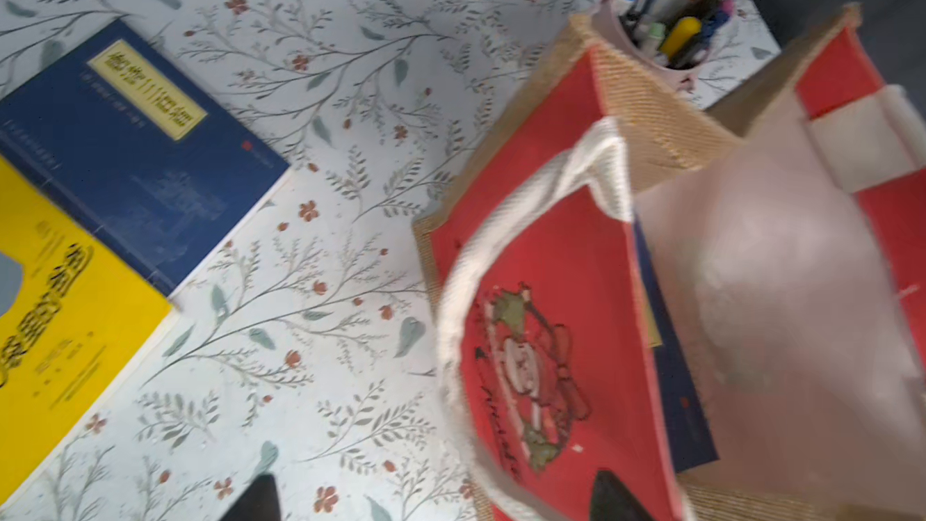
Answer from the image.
1. Farther from the gripper's fingertips: the yellow label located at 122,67 or the bag located at 901,461?
yellow label
2. Which way — left or right — should the gripper slide to avoid the blue book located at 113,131?
right
3. Relative to where the blue book is, is the bag located at 901,461 farther from the lens or closer to it?
closer
4. To head to the bag located at 901,461, should the blue book move down or up in the image?
down
